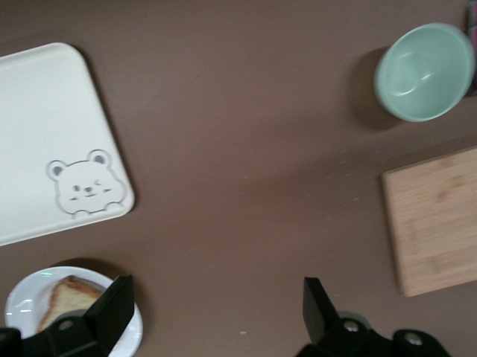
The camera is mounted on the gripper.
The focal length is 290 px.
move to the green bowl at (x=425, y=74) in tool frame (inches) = right: 11.0, up: 7.2, forward: 10.5
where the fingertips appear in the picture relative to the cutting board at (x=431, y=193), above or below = below
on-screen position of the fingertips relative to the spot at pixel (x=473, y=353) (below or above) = above
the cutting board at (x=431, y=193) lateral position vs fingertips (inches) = right: 12.6
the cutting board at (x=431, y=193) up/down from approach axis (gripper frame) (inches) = up: 0.1
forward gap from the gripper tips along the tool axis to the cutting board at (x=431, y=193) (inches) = 11.6
